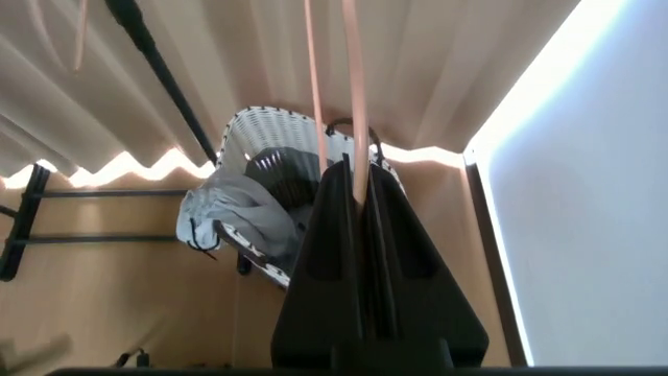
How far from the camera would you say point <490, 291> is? Point <490, 291> lies at roughly 1.095 m from the camera.
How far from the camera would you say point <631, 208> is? Point <631, 208> lies at roughly 0.626 m from the camera.
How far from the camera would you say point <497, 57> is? Point <497, 57> lies at roughly 0.824 m from the camera.
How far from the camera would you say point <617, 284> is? Point <617, 284> lies at roughly 0.667 m from the camera.
